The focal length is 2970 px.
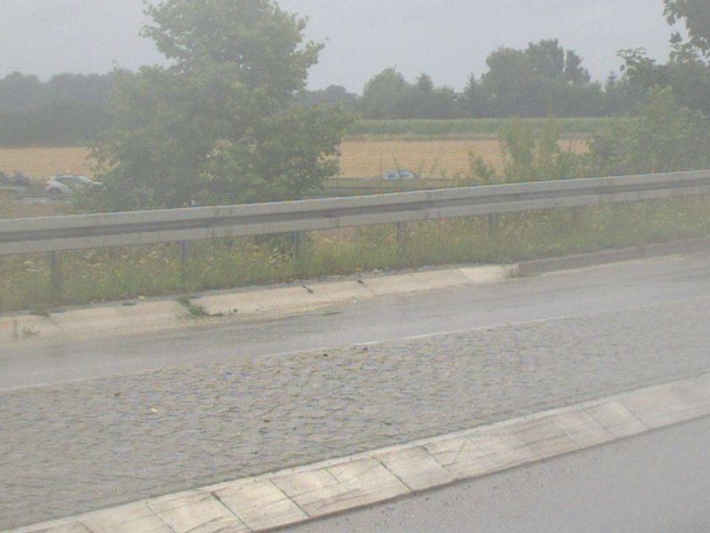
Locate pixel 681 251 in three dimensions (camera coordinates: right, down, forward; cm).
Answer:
(380, -17, 3444)

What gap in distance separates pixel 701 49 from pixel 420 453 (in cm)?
3691

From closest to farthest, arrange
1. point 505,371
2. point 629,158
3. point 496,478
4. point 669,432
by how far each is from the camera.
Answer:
point 496,478, point 669,432, point 505,371, point 629,158

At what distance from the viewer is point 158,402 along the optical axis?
15.5 meters

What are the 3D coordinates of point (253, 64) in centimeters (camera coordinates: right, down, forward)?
(-128, -251, 3715)

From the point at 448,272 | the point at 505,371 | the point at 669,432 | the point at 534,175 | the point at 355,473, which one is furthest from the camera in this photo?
the point at 534,175

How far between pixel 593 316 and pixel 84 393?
6.88 metres

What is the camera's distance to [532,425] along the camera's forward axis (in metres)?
14.8

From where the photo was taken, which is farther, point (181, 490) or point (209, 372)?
point (209, 372)

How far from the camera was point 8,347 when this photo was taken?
74.7 feet

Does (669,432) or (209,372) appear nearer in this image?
(669,432)

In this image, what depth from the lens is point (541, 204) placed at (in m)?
32.8

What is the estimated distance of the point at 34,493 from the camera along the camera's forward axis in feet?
38.7

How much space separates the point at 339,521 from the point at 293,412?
2.83 metres

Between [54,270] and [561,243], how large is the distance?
7.50 meters

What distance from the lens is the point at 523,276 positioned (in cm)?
3115

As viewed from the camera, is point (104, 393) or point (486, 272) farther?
point (486, 272)

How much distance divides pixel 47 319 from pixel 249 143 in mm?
12450

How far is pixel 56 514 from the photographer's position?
446 inches

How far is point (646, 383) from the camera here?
16831 millimetres

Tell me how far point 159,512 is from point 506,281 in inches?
756

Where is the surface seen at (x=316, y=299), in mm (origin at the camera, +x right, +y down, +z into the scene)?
(-361, 303, 27812)

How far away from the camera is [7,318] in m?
24.1
